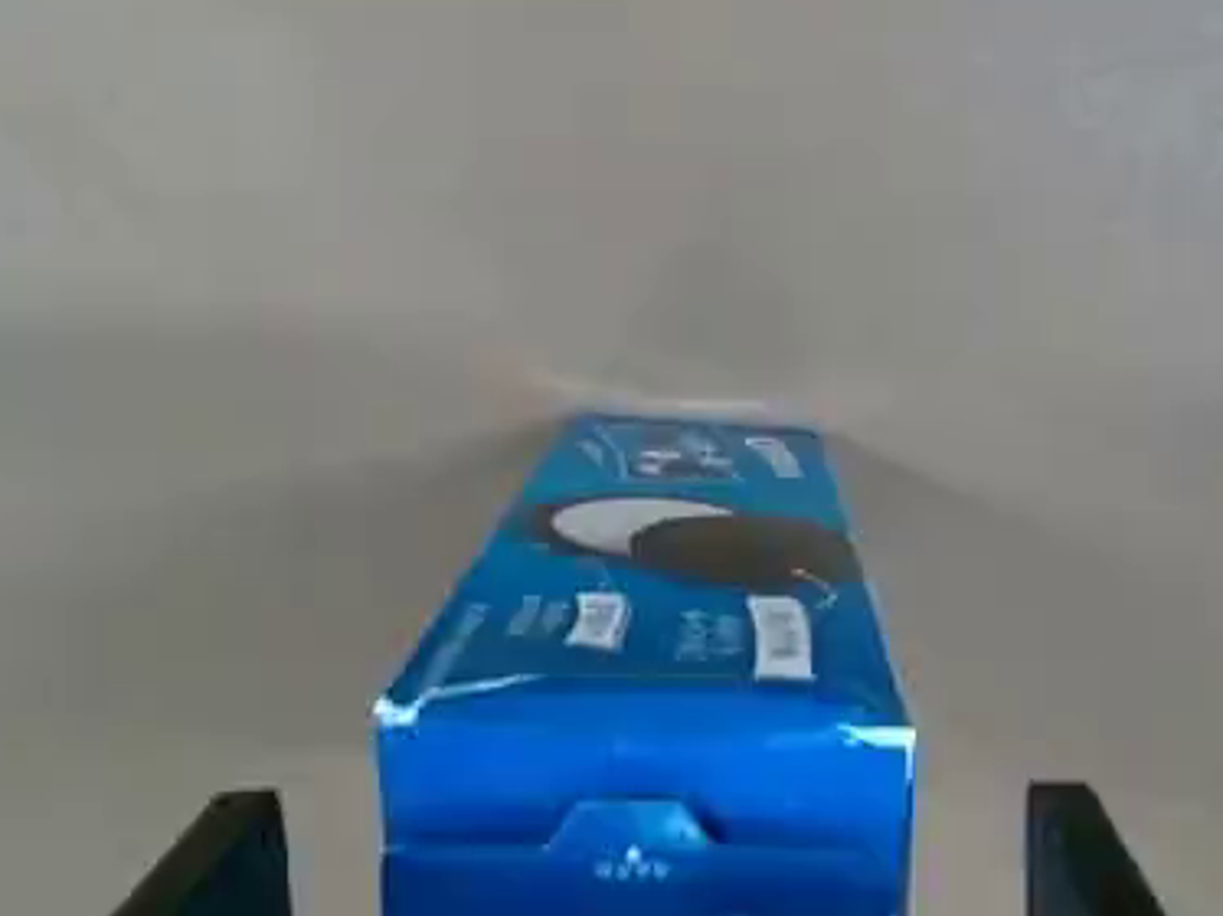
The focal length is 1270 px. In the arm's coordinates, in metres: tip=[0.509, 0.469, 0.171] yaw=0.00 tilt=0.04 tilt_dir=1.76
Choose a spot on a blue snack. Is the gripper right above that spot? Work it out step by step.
Blue snack: at (645, 842)
Spot straight below the gripper: (667, 796)
Offset right in the image ≈ -0.001 m
Offset up in the image ≈ 0.001 m
Image right, in the arm's axes = (cos(yaw), sin(yaw)) = (cos(0.00), sin(0.00)) = (1.000, 0.000)
Image up, in the arm's axes = (-sin(yaw), cos(yaw)) = (0.000, 1.000)
Move = offset right * image right + offset up * image up = -0.001 * (1.000, 0.000) + 0.001 * (0.000, 1.000) = (-0.001, 0.001) m
Goal = tip + move = (0.509, 0.469) + (-0.001, 0.001) = (0.508, 0.470) m
Distance to move = sqrt((-0.001)^2 + 0.001^2) = 0.001 m
Lined up (within 0.02 m)? 0.001 < 0.02, so yes
